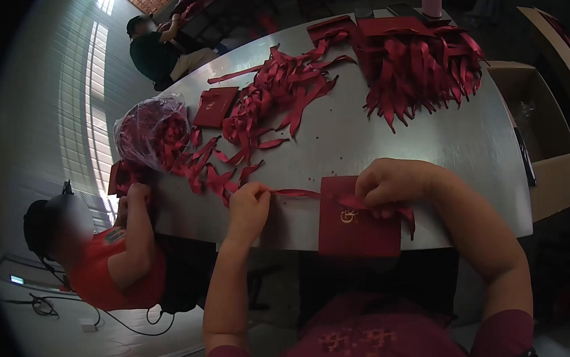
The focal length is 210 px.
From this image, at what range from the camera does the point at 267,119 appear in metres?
0.521

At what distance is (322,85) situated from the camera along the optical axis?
449mm

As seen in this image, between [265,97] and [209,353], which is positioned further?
[265,97]

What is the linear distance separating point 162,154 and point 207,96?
0.239 m

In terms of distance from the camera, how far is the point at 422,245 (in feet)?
1.104

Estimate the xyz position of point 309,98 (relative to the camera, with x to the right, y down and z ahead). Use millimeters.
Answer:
(53, -186, 464)

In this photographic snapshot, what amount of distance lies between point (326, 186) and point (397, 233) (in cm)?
14.7

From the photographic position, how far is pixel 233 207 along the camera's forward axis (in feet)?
1.159

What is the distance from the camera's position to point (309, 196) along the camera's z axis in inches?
15.59

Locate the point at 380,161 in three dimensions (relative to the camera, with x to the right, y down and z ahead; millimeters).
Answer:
(132, -24, 274)

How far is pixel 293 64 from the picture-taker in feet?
1.624

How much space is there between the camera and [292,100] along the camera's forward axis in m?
0.482

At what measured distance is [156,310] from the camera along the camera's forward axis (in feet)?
1.916

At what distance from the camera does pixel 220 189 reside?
1.641ft

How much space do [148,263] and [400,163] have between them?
1.981ft

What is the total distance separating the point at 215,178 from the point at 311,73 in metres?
0.345

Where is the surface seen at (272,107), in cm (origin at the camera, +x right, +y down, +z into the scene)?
(-3.4, -17.9, 51.6)

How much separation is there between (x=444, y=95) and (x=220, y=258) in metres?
0.530

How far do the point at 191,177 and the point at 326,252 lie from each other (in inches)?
16.37
